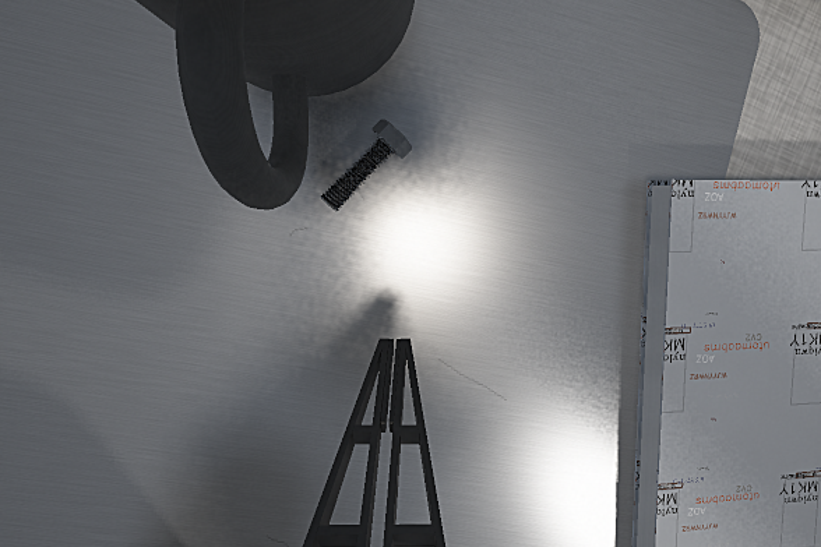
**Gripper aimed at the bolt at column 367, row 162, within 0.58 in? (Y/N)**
N.

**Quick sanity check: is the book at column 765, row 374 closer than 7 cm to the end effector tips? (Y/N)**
N.

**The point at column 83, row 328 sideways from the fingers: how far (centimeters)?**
10.8 cm to the left, roughly.

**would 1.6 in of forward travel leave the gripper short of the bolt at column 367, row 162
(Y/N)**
Y.

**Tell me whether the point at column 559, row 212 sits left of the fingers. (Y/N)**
N.

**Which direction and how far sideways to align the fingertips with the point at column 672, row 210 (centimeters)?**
It comes to 9.5 cm to the right.

